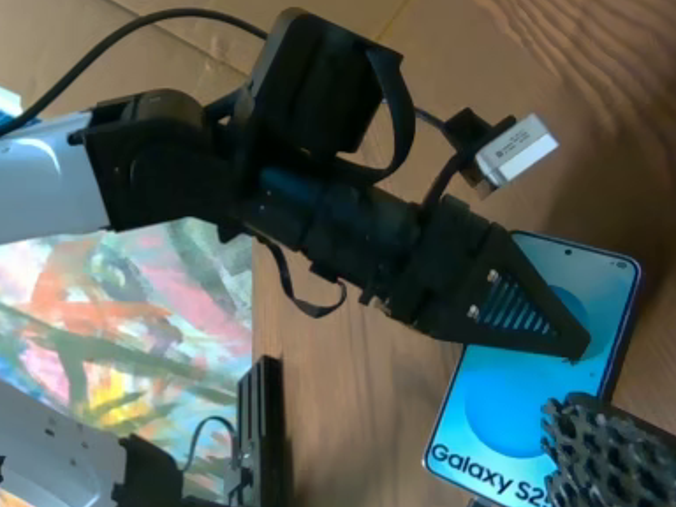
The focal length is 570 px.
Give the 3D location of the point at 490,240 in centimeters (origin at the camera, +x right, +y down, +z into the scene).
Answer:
(7.4, -0.7, 30.0)

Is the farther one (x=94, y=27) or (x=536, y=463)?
(x=94, y=27)

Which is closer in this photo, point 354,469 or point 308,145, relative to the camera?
point 308,145

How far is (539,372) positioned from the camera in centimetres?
32.0

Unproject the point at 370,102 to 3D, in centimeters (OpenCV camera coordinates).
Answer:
(1.5, -7.7, 29.9)

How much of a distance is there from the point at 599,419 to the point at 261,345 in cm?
61.6

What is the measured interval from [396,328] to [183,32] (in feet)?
1.69

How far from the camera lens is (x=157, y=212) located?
28.2 cm

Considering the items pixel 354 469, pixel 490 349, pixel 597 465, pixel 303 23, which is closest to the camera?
pixel 597 465

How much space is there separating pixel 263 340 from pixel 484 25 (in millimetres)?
413

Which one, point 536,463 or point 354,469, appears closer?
point 536,463

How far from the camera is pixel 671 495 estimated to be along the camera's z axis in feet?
0.25

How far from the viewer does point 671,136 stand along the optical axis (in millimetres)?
343

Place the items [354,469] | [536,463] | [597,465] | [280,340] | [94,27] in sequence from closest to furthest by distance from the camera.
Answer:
[597,465] < [536,463] < [354,469] < [280,340] < [94,27]

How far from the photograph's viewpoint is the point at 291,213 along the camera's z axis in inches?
12.05

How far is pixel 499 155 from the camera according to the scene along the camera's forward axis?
0.31 m

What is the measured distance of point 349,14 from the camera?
752 mm

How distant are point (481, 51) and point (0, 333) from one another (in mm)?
1023

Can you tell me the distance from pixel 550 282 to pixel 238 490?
0.35 m

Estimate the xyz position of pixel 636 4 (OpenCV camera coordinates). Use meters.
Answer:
(0.193, -0.164, 0.407)

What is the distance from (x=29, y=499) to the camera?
1.183ft

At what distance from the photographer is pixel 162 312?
3.508ft

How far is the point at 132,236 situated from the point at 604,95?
0.77 meters
